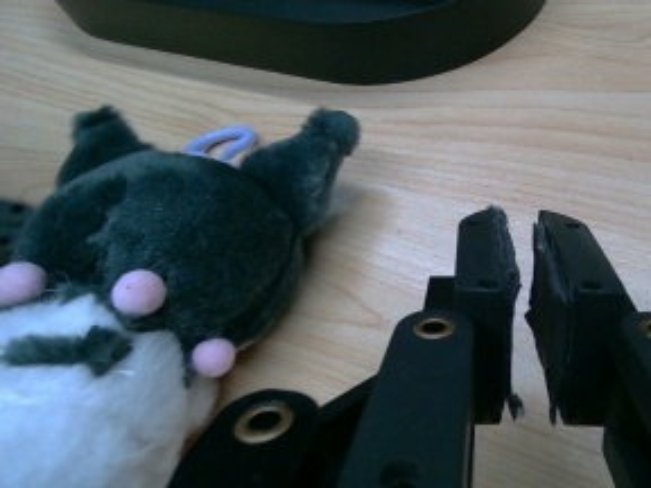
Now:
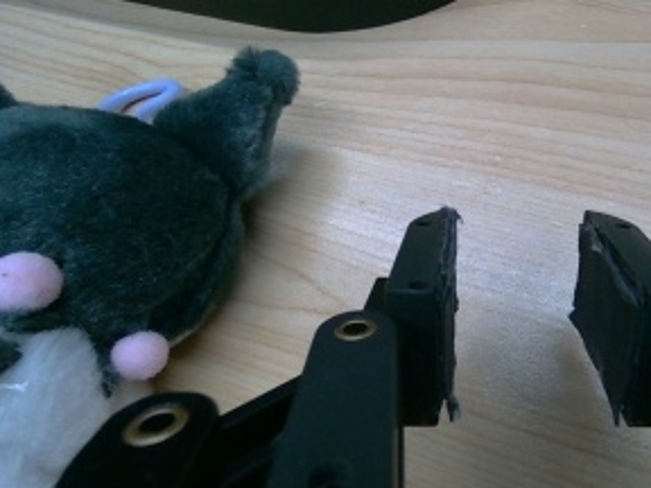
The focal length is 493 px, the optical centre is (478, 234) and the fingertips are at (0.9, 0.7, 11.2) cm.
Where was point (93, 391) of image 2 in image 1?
[178, 382]
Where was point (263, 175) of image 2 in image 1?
[322, 214]
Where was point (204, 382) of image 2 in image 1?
[265, 381]
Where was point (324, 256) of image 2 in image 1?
[366, 277]
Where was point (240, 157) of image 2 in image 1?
[306, 200]
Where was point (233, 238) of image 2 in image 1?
[294, 266]
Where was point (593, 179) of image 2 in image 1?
[600, 214]
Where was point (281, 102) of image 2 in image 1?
[343, 154]
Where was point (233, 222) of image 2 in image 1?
[295, 253]
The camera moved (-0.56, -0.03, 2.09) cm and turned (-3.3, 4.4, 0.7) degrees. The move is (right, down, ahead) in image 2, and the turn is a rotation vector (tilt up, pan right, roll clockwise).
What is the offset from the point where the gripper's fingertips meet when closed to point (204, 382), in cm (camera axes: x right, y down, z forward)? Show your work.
Same point in image 1: (265, 381)
Lens distortion: small
Without the rotation = (265, 381) rotated by (3.3, -4.4, -0.7) degrees = (224, 358)
Disparity in y = 358 − 382 = -24 px
Pixels from centre = 358 − 234 = 124 px
Depth = (focal length × move down − pixels from centre × move ahead) ÷ disparity = (493 × (-0.03) − 124 × 2.09) ÷ (-24) = (-14.79 − 259.16) ÷ (-24) = -273.95 ÷ (-24) = 11.4 cm
Right of the camera = (x − centre x) × depth ÷ focal length = (204 − 478) × 11.4 ÷ 493 = -6.3 cm
Down from the camera = (y − centre y) × depth ÷ focal length = (382 − 234) × 11.4 ÷ 493 = 3.4 cm
Offset = (right, down, depth) − fingertips = (-6.3, 3.4, 11.4) − (0.9, 0.7, 11.2) = (-7.2, 2.7, 0.2) cm
Would closing now pinch that exact spot? no
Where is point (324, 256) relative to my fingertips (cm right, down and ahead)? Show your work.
Same point in image 1: (366, 277)
Lens distortion: small
Without the rotation = (366, 277) rotated by (3.3, -4.4, -0.7) degrees = (326, 251)
Disparity in y = 251 − 256 = -5 px, too small to triangulate
Depth by eye ≈ 13.4 cm
Right of the camera = (x − centre x) × depth ÷ focal length = (324 − 478) × 13.4 ÷ 493 = -4.2 cm
Down from the camera = (y − centre y) × depth ÷ focal length = (256 − 234) × 13.4 ÷ 493 = 0.6 cm
Offset = (right, down, depth) − fingertips = (-4.2, 0.6, 13.4) − (0.9, 0.7, 11.2) = (-5.1, -0.1, 2.2) cm
Would closing now pinch that exact spot? no
